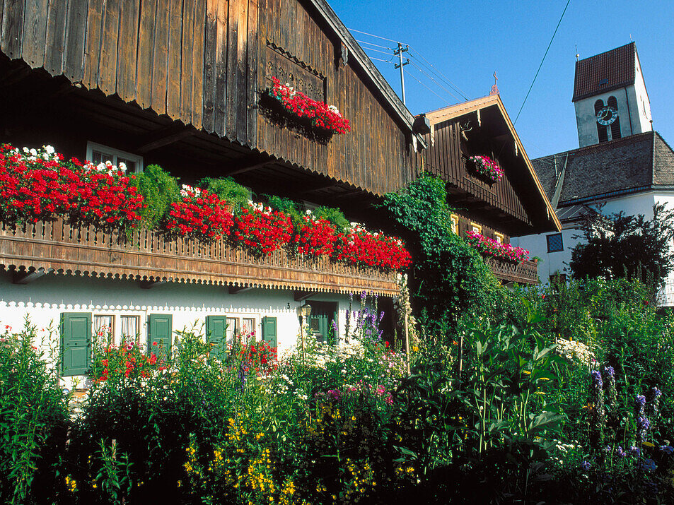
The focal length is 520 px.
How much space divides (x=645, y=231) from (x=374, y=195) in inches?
564

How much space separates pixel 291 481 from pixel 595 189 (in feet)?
112

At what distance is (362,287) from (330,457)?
9.08m

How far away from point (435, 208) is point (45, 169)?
10.5m

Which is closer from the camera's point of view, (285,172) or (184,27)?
(184,27)

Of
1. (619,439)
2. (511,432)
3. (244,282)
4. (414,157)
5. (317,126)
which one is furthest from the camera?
(414,157)

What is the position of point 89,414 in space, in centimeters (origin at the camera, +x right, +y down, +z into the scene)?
(-222, 146, 477)

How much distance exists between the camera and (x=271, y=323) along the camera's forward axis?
11.2 meters

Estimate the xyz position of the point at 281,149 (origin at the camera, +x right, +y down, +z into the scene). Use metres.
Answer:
(-1.16, -2.16, 10.97)

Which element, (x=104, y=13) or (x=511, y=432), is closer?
(x=511, y=432)

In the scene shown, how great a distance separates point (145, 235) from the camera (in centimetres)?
820

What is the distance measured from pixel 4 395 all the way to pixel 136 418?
111 cm

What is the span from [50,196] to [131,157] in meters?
3.30

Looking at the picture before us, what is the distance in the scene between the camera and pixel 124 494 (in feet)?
14.5

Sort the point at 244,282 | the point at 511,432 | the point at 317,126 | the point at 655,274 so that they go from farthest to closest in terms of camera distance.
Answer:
the point at 655,274, the point at 317,126, the point at 244,282, the point at 511,432

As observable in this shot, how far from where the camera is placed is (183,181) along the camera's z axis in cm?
1078

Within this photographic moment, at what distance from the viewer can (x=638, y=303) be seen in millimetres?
8818

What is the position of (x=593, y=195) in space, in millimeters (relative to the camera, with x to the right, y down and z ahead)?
(16238, -3634, 32474)

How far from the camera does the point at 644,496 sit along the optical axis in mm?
3098

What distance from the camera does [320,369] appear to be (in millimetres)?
5417

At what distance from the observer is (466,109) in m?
16.9

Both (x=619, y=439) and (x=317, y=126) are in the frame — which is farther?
(x=317, y=126)

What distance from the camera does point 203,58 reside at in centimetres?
959
